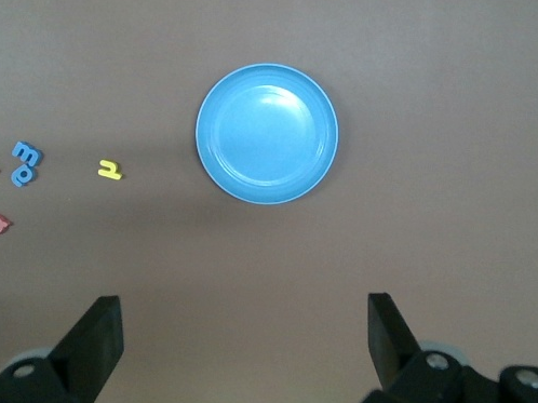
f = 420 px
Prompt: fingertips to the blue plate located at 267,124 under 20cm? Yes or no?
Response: no

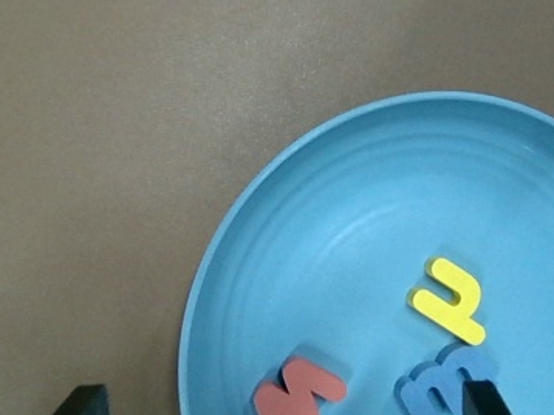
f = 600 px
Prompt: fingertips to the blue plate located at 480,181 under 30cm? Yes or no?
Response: yes

